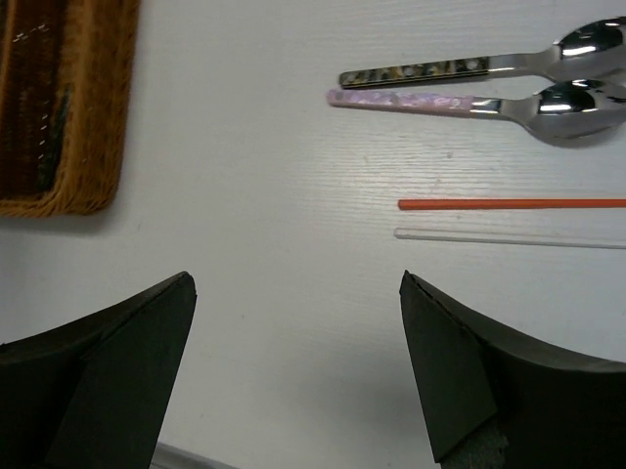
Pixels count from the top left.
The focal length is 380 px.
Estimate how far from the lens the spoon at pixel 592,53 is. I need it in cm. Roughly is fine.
24
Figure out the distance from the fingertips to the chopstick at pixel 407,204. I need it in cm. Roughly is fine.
17
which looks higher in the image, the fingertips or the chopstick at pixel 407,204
the chopstick at pixel 407,204
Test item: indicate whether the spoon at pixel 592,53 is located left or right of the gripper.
right
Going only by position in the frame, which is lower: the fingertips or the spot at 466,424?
the spot at 466,424
